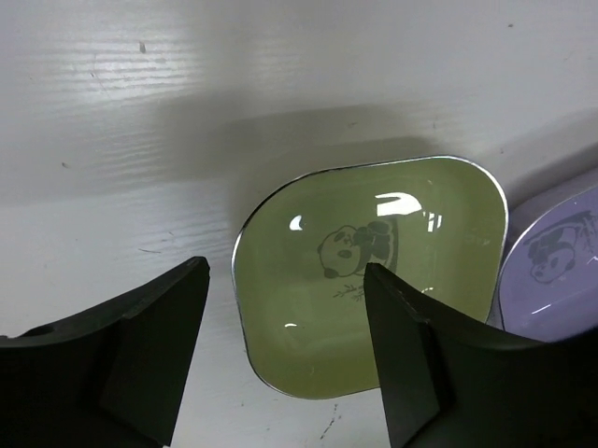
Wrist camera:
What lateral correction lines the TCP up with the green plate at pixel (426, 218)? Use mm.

right: 81 mm

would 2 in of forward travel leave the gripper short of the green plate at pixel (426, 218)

yes

